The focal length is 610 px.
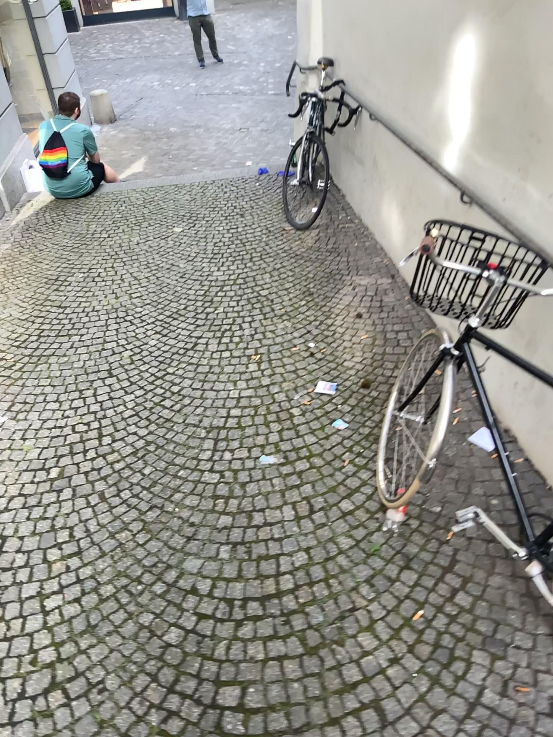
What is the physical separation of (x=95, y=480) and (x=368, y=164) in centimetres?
289

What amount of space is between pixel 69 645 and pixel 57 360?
1.76m

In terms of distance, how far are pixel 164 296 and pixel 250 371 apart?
41.7 inches

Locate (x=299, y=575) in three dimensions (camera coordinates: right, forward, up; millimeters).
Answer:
(84, 2096, -740)

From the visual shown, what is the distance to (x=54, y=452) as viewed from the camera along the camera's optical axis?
271 cm

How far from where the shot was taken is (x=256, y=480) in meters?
2.49

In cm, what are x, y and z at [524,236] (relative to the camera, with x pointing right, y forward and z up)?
(92, 224, 46)

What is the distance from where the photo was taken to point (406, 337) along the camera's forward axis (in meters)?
3.22

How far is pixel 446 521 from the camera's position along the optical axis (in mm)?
2199

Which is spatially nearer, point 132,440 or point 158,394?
point 132,440

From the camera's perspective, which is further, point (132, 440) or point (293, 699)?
point (132, 440)

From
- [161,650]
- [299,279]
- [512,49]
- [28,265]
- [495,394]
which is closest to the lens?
[161,650]

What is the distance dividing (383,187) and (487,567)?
105 inches

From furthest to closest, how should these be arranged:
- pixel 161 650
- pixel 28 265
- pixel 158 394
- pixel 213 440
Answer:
pixel 28 265, pixel 158 394, pixel 213 440, pixel 161 650

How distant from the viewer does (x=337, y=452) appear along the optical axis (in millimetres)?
2584

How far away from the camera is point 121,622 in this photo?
2.01 metres

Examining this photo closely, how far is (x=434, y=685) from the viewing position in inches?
69.0

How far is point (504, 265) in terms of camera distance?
2113 millimetres

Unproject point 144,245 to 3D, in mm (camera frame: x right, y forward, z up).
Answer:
(-993, 4613, 877)

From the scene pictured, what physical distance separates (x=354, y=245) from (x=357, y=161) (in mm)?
719

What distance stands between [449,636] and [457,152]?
1.97 meters

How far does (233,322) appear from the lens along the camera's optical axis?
357 centimetres

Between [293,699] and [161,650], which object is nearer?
[293,699]
